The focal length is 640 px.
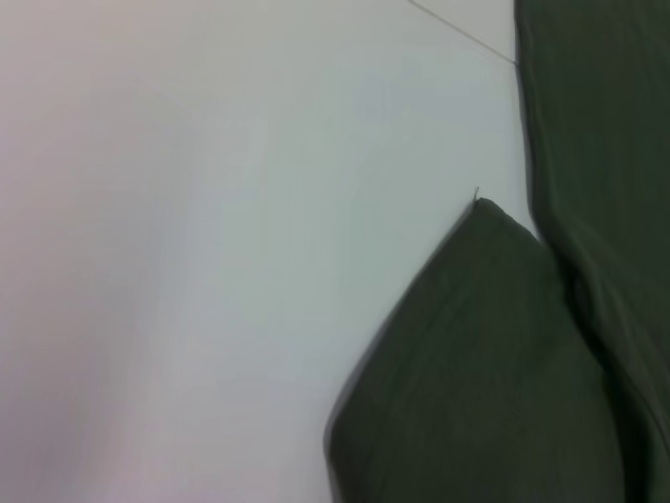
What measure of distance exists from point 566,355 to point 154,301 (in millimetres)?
169

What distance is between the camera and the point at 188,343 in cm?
18.8

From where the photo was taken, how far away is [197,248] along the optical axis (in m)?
0.204

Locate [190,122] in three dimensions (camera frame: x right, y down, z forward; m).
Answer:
(-0.049, -0.047, 0.225)

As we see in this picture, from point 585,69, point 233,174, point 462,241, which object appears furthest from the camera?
point 585,69

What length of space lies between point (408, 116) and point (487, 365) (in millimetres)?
114

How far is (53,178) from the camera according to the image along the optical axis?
0.627 ft

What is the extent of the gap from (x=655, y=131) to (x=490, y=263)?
0.192m

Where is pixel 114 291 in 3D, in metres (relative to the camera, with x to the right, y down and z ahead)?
(-0.062, 0.010, 0.185)

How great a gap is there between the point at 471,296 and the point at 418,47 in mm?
131

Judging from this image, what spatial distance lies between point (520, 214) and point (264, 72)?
0.131m

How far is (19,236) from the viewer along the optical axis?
179mm

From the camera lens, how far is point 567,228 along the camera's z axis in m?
0.299

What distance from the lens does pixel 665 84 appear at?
0.421 metres

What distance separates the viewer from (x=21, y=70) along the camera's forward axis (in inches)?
7.96

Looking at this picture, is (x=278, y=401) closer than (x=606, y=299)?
Yes

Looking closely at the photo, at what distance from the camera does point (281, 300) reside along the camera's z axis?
210 mm

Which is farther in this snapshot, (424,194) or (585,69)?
(585,69)

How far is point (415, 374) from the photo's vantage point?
0.222 m

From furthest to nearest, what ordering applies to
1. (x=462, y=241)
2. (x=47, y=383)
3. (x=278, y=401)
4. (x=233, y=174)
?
(x=462, y=241)
(x=233, y=174)
(x=278, y=401)
(x=47, y=383)

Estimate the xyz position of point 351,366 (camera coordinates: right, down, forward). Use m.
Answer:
(0.008, 0.037, 0.212)

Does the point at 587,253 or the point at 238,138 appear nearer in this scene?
the point at 238,138

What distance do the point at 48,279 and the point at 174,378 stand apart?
44 millimetres
